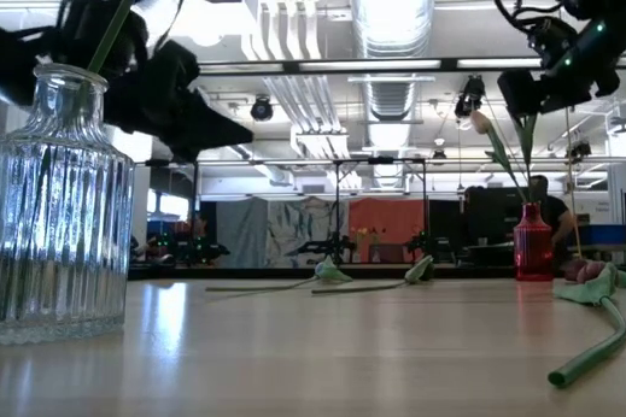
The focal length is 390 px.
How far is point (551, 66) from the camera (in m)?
0.546
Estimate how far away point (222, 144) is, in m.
0.477
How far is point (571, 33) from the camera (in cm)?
54.8
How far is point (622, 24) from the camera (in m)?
0.445
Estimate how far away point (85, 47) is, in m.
0.430
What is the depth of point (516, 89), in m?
0.531
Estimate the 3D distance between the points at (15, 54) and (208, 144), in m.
0.192
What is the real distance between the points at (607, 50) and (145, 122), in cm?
54.4
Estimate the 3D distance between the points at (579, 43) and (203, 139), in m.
0.474
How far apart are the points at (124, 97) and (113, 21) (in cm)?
9.1
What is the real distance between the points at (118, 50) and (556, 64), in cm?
54.5
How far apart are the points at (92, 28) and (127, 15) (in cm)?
4.1
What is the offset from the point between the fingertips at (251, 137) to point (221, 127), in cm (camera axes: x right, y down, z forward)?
-2.9, -0.9, -2.1
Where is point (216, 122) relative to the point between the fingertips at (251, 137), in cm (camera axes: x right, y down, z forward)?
-3.4, -1.4, -2.2
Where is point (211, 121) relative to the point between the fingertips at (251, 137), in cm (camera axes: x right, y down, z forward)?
-4.0, -1.5, -2.3
